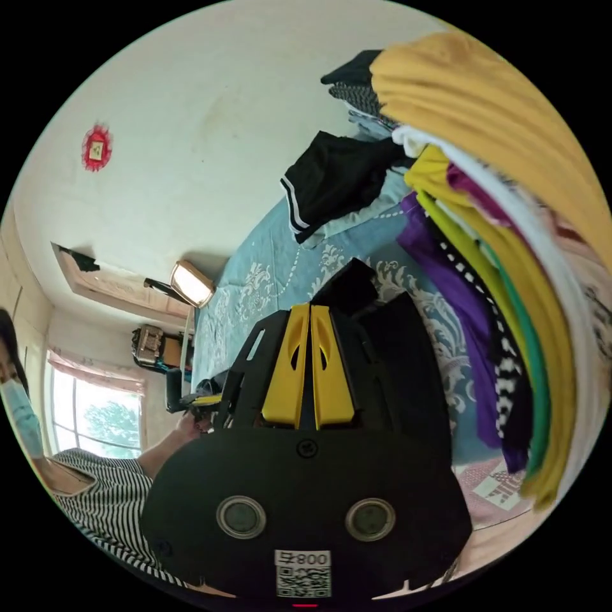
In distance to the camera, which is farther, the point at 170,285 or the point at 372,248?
the point at 170,285

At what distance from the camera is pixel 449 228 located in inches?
6.46

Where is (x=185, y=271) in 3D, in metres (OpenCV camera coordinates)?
(-0.992, -0.312, 1.219)

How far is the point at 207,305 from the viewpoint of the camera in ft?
4.682

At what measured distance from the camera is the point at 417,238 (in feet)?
0.847

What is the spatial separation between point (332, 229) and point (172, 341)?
331.0cm

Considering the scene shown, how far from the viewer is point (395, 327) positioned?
11.97 inches

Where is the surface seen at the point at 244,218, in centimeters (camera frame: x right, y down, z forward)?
(-39.5, -55.9, 97.1)

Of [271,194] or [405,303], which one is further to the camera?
[271,194]

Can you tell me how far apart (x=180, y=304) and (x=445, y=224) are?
103.03 inches

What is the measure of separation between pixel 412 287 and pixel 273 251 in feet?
2.035

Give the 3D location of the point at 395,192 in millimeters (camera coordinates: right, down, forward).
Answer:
(208, -285, 347)

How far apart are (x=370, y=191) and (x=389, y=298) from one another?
0.282m

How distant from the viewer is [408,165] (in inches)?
11.44

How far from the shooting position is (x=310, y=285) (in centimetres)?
52.1

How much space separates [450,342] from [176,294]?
214.3 centimetres

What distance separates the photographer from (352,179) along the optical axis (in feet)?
1.180

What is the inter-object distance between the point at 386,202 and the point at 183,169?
1001 millimetres

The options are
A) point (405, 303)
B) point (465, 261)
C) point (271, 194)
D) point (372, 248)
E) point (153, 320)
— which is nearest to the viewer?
point (465, 261)

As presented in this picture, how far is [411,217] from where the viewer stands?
265 millimetres

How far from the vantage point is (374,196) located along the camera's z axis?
39.1 cm

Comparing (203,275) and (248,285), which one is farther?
(203,275)

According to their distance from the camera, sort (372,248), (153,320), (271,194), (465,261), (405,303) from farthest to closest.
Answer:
(153,320), (271,194), (372,248), (405,303), (465,261)
